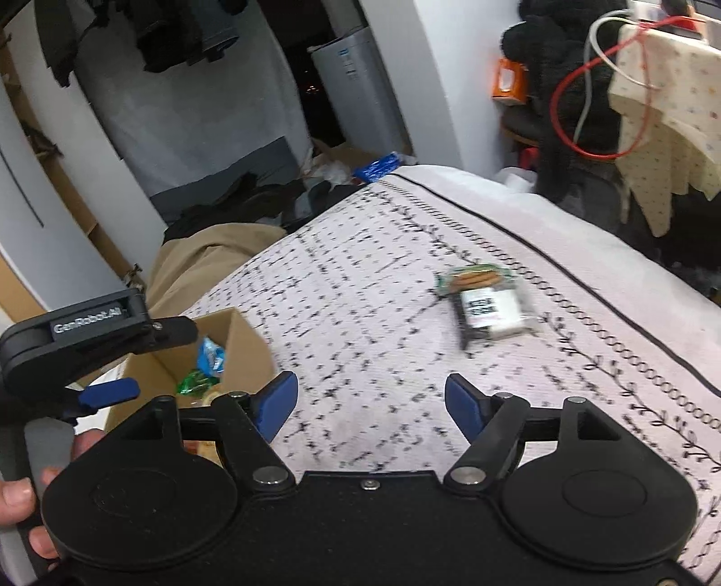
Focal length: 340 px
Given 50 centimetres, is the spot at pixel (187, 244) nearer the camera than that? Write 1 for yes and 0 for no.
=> 0
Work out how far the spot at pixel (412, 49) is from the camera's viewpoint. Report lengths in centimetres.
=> 70.9
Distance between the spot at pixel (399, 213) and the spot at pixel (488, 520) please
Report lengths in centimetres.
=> 47.8
